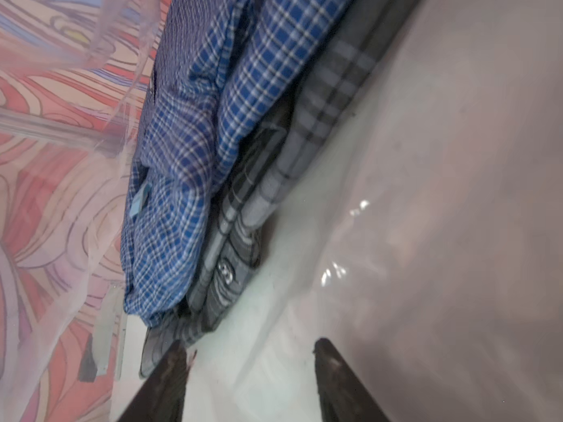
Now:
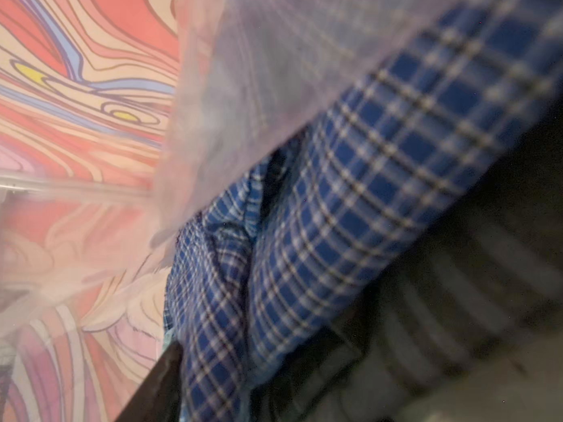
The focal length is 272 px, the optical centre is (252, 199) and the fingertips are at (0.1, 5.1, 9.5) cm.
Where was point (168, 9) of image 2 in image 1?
out of view
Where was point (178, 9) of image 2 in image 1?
out of view
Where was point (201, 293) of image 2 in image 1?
[183, 121]
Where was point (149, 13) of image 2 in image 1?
out of view
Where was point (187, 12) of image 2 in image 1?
out of view
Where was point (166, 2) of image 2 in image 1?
out of view
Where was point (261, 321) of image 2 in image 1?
[227, 118]
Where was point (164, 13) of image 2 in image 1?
out of view
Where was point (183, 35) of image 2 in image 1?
out of view
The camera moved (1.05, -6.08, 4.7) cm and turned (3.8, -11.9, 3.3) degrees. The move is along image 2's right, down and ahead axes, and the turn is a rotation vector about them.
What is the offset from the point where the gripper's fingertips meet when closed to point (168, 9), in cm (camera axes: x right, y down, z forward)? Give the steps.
Same point in image 1: out of view, so can't triangulate
Depth by eye ≈ 23.8 cm
Right of the camera ≈ -7.4 cm
Down from the camera ≈ -15.5 cm
Offset = (right, down, depth) − fingertips = (-7.4, -15.5, 23.8) − (0.1, 5.1, 9.5) = (-7.5, -20.6, 14.3) cm
Between the fingers? no
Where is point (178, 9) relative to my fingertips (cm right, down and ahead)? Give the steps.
Same point in image 1: out of view, so can't triangulate
Depth by eye ≈ 23.6 cm
Right of the camera ≈ -6.4 cm
Down from the camera ≈ -15.5 cm
Offset = (right, down, depth) − fingertips = (-6.4, -15.5, 23.6) − (0.1, 5.1, 9.5) = (-6.5, -20.6, 14.1) cm
Between the fingers? no
